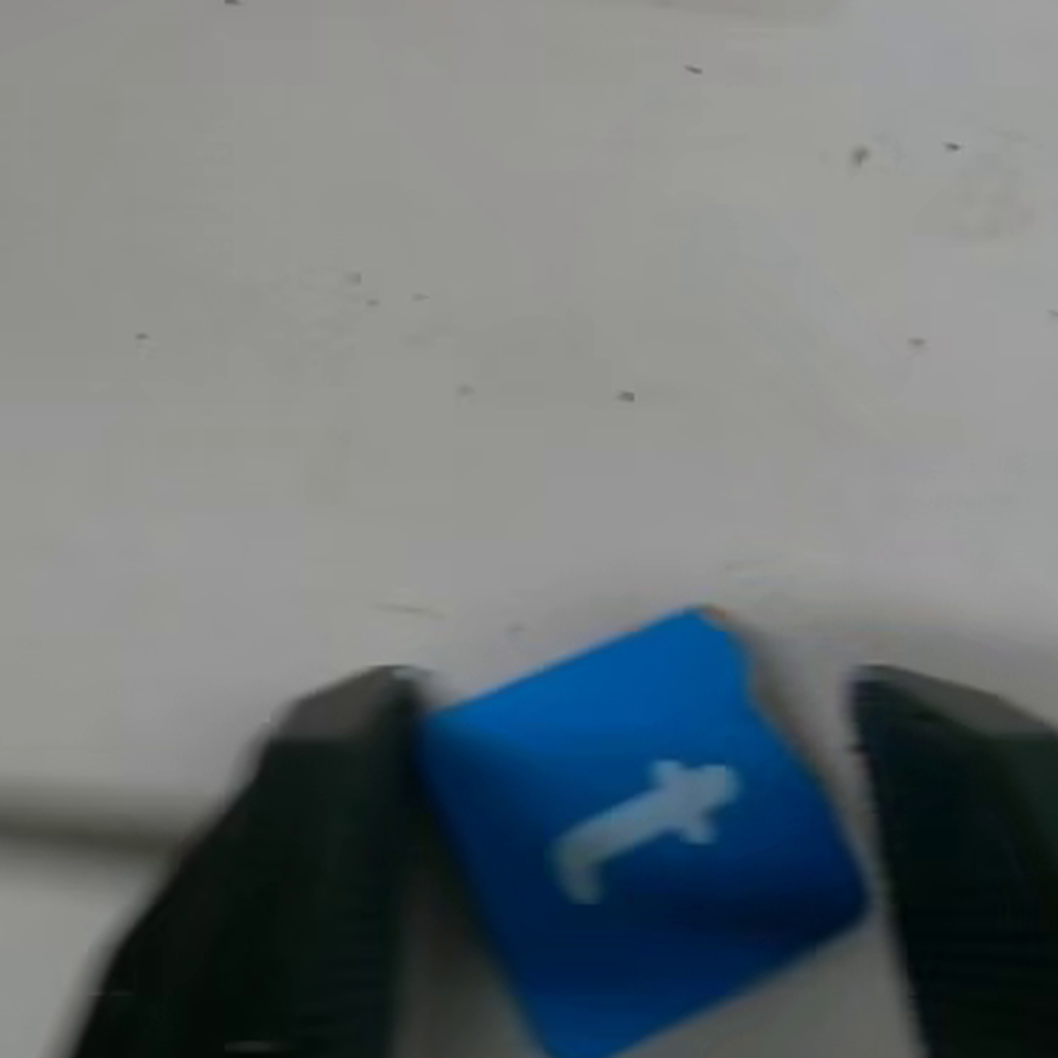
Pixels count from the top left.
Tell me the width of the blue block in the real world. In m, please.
0.029 m
